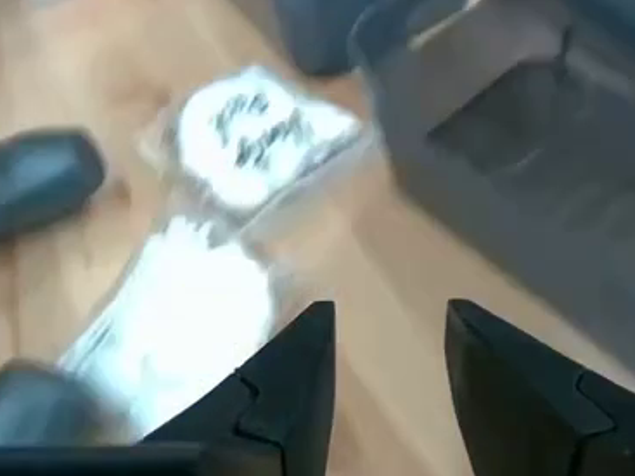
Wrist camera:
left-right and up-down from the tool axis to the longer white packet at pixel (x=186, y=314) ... Left: 75 mm, down: 53 mm.
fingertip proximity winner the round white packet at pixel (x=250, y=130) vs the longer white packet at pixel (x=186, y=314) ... The longer white packet.
